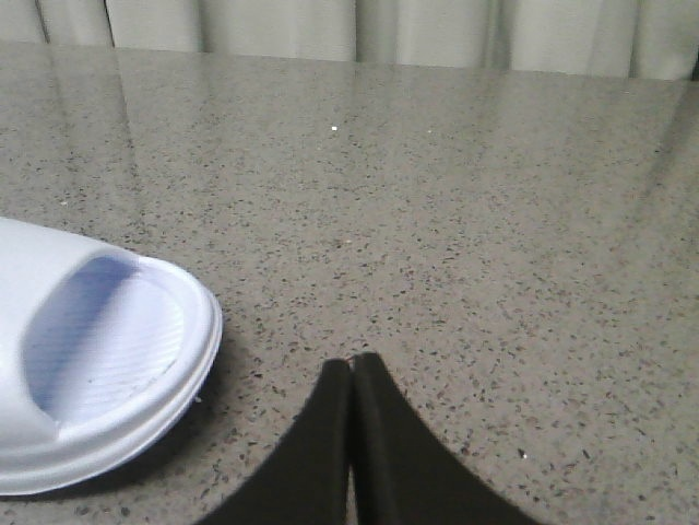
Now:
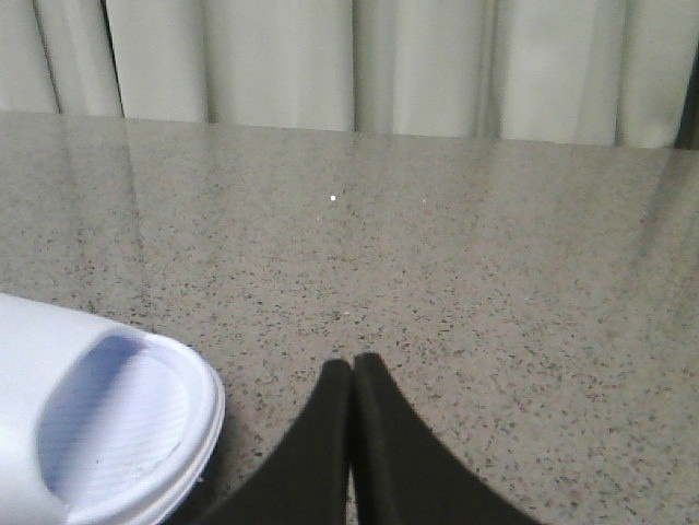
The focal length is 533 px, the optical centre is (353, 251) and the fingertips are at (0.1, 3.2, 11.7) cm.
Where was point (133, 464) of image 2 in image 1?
[127, 383]
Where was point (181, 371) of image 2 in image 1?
[177, 294]
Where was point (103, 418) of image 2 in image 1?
[95, 339]
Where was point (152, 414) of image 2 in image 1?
[146, 335]
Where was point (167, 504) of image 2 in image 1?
[163, 421]
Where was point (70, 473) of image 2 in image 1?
[61, 392]
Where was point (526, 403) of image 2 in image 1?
[534, 327]
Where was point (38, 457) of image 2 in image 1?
[26, 375]
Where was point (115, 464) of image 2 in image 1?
[107, 383]
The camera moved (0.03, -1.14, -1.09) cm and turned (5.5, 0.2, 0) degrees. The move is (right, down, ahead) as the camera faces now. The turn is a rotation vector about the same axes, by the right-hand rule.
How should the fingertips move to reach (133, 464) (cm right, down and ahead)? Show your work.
Same point in image 1: (127, 383)
Lens distortion: small
Without the rotation = (127, 383) rotated by (-5.5, -0.2, 0) degrees = (118, 439)
Parallax in y = 439 − 464 = -25 px
Pixels from centre = 439 − 251 = 188 px
Depth = (focal length × move down − pixels from centre × move ahead) / parallax = (533 × (-1.14) − 188 × (-1.09)) / (-25) = (-607.62 − (-204.92)) / (-25) = -402.7 / (-25) = 16.1 cm
Right of the camera = (x − centre x) × depth / focal length = (133 − 353) × 16.1 / 533 = -6.6 cm
Down from the camera = (y − centre y) × depth / focal length = (464 − 251) × 16.1 / 533 = 6.4 cm
From the fingertips = (right, down, depth) − fingertips = (-6.6, 6.4, 16.1) − (0.1, 3.2, 11.7) = (-6.7, 3.2, 4.4) cm
Is that point where the fingertips would close? no
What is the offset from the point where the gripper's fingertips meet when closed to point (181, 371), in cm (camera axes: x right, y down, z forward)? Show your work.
Same point in image 1: (177, 294)
Lens distortion: small
Without the rotation = (177, 294) rotated by (-5.5, -0.2, 0) degrees = (173, 346)
Parallax in y = 346 − 371 = -25 px
Pixels from centre = 346 − 251 = 95 px
Depth = (focal length × move down − pixels from centre × move ahead) / parallax = (533 × (-1.14) − 95 × (-1.09)) / (-25) = (-607.62 − (-103.55)) / (-25) = -504.07 / (-25) = 20.2 cm
Right of the camera = (x − centre x) × depth / focal length = (181 − 353) × 20.2 / 533 = -6.5 cm
Down from the camera = (y − centre y) × depth / focal length = (371 − 251) × 20.2 / 533 = 4.5 cm
From the fingertips = (right, down, depth) − fingertips = (-6.5, 4.5, 20.2) − (0.1, 3.2, 11.7) = (-6.6, 1.3, 8.5) cm
Is that point where the fingertips would close? no
